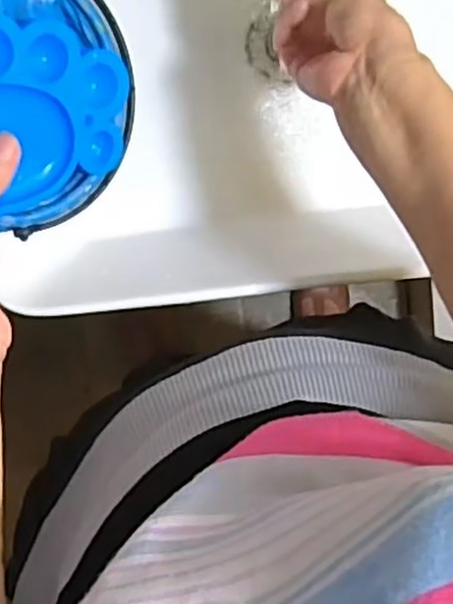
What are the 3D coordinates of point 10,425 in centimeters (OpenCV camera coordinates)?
(-37.8, 21.6, 129.1)

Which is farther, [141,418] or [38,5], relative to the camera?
[141,418]

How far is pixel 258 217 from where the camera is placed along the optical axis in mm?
616

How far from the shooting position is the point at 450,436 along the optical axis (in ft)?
1.17

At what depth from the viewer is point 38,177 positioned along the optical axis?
1.305 feet

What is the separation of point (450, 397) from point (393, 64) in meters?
0.19

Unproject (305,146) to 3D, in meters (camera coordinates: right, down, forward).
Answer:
(0.063, -0.125, 0.600)

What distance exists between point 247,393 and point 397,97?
181 millimetres

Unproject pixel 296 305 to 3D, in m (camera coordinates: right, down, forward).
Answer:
(0.123, 0.007, 1.324)

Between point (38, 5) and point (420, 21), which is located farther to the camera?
point (420, 21)

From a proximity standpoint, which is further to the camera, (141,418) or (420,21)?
(420,21)

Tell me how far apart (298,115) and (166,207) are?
0.13 meters

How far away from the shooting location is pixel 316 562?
0.26 meters

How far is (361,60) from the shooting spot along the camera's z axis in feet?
1.39

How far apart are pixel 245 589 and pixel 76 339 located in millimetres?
1107

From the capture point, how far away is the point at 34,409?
4.317ft

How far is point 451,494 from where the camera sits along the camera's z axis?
248 millimetres

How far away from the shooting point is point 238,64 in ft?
1.97

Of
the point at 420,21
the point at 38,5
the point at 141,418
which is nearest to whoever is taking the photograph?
the point at 38,5

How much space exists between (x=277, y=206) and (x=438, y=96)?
227 millimetres

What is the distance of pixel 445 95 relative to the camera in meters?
0.40

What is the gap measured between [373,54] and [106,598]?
31.7 centimetres

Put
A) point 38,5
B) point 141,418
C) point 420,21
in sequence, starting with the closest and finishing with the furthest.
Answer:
1. point 38,5
2. point 141,418
3. point 420,21
